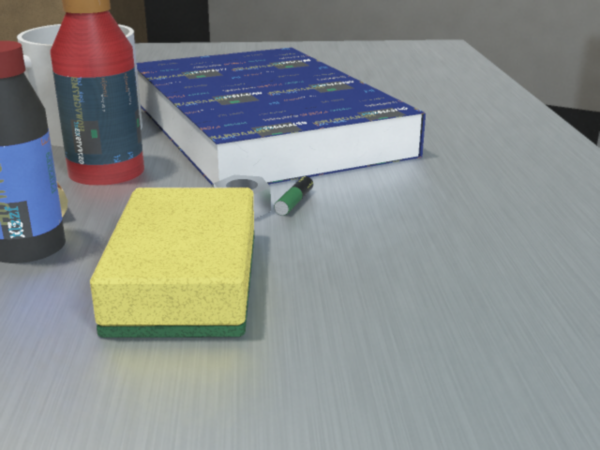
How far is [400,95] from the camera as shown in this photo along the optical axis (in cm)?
71.0

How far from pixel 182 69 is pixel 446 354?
16.28 inches

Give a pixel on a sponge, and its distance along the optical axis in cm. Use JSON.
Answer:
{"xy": [177, 265], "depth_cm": 34.0}

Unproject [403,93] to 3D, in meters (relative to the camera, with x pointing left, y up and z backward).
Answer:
(-0.101, 0.129, -0.716)

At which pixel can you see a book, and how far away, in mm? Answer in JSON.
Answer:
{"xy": [276, 115], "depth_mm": 533}

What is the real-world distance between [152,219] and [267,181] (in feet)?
0.459

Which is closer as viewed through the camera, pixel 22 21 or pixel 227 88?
pixel 227 88

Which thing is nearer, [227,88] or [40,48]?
[40,48]

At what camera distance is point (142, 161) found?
52.8cm

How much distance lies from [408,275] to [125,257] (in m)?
0.150

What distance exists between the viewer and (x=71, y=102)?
483mm

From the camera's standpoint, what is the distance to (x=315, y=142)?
51.4 cm

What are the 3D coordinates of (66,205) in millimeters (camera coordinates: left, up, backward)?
(144, 12, -452)

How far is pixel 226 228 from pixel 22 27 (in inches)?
57.66

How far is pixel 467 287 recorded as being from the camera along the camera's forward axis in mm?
385

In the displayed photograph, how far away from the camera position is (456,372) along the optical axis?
32.0cm

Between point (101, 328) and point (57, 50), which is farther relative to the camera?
point (57, 50)

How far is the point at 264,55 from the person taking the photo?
0.702m

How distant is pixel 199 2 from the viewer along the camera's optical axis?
4454 mm
